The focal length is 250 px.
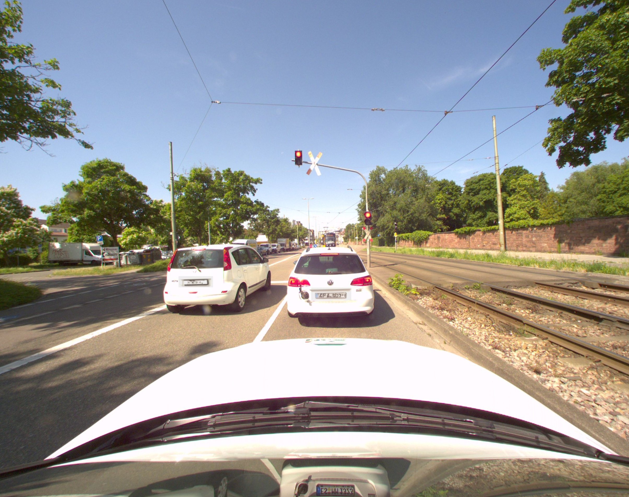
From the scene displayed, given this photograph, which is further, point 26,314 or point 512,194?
point 512,194

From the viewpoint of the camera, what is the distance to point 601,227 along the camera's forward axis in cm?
1289

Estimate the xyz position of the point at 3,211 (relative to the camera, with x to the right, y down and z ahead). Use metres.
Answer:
(-33.82, -3.98, 28.70)

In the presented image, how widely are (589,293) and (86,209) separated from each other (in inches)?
1203

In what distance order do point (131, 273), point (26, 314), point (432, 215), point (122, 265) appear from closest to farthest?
point (26, 314)
point (131, 273)
point (122, 265)
point (432, 215)

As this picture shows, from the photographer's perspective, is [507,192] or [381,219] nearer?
[381,219]

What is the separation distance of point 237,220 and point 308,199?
17075mm

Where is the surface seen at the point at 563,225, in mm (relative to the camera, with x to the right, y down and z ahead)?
(15275, -1365, 15015)

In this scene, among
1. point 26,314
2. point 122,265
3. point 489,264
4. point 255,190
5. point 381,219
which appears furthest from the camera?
point 381,219

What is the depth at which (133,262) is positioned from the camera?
93.7 feet

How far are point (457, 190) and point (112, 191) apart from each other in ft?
273

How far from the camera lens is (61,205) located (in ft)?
68.5

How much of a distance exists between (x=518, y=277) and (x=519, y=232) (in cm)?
1343

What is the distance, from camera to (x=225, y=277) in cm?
555

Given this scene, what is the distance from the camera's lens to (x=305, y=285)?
190 inches

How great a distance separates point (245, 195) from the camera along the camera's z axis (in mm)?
36754

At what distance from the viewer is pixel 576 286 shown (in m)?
7.39

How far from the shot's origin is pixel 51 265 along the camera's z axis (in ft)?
114

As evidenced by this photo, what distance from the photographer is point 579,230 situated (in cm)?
1403

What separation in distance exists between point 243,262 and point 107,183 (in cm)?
2174

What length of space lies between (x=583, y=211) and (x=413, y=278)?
7915 centimetres

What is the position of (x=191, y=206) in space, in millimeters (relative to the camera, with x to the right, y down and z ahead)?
(-11203, -3798, 23439)
